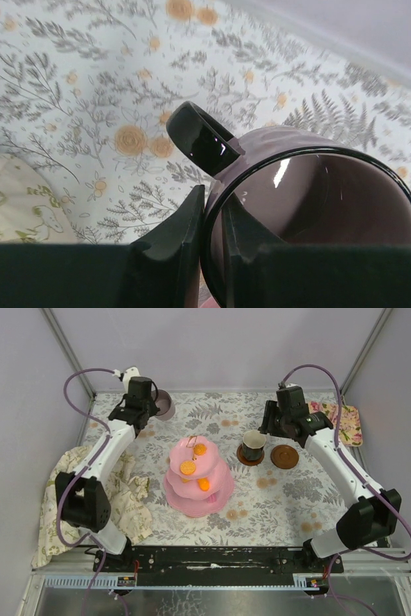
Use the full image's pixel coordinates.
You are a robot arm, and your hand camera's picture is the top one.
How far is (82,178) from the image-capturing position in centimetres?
34.9

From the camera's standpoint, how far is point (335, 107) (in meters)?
0.424

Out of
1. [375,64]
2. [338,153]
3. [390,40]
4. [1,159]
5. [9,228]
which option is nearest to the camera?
[338,153]

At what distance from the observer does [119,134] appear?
36.4cm

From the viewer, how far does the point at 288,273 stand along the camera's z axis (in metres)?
0.032

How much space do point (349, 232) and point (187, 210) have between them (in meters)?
0.091

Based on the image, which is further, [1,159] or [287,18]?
[287,18]

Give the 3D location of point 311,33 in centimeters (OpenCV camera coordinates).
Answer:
(16.6, -18.8, 43.7)

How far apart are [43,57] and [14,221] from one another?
216 millimetres

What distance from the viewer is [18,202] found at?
0.265 metres

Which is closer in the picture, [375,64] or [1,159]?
[1,159]

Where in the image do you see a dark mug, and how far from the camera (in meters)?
(334, 193), 0.152 meters

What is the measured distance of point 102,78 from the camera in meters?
0.371

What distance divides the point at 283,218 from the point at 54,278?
0.494 ft

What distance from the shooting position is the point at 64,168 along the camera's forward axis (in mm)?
347

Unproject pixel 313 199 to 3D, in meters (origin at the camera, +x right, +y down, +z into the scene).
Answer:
(0.062, 0.026, 0.162)

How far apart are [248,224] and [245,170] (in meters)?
0.020

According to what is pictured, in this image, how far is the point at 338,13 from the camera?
39.4 centimetres
